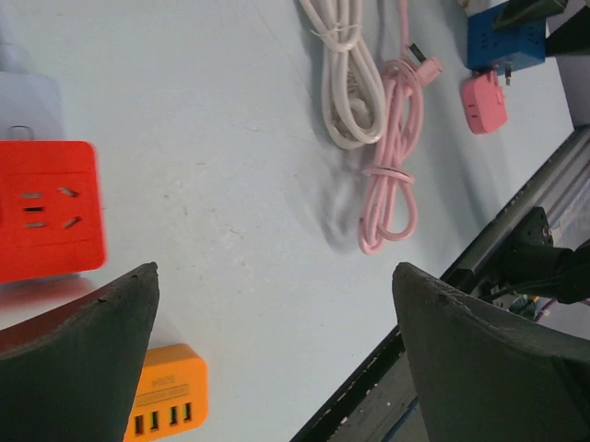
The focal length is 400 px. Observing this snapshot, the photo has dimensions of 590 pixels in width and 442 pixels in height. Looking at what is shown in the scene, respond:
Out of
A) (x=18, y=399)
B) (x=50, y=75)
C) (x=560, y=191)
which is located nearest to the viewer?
(x=18, y=399)

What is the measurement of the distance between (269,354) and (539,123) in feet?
1.635

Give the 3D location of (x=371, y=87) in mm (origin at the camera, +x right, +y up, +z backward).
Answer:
(64, 112, -337)

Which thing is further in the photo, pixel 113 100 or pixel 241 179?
pixel 241 179

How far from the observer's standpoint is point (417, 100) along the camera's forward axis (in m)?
0.362

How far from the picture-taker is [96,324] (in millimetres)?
95

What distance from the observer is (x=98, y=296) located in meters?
0.105

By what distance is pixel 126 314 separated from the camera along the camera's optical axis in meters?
0.114

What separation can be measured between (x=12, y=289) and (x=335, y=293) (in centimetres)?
25.8

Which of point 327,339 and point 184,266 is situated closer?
point 184,266

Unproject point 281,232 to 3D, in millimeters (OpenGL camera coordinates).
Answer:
(-12, -10, -335)

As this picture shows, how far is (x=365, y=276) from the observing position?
39.1cm

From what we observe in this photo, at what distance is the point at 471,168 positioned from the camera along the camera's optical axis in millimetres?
482

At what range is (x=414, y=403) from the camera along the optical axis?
1.401ft

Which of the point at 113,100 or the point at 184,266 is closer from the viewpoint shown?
the point at 113,100

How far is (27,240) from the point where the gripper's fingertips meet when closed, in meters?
0.107

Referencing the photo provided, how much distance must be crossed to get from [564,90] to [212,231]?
640mm

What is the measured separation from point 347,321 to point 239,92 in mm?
229

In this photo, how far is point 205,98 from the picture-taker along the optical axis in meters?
0.294

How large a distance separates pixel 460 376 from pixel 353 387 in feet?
1.043

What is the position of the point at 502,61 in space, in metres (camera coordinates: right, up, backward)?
(0.231, 0.178, -0.449)

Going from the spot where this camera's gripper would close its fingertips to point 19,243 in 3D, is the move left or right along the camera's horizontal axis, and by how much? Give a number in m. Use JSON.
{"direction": "left", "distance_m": 0.108}

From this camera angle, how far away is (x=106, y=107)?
25.6cm

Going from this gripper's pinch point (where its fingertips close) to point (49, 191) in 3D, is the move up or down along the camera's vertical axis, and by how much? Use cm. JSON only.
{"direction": "up", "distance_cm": 3.2}

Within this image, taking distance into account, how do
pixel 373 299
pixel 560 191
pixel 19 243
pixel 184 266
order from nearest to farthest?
pixel 19 243 → pixel 184 266 → pixel 373 299 → pixel 560 191

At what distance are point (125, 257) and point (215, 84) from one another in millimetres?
144

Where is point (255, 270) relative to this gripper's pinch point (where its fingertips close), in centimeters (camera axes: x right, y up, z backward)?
(-2.5, -2.1, -17.4)
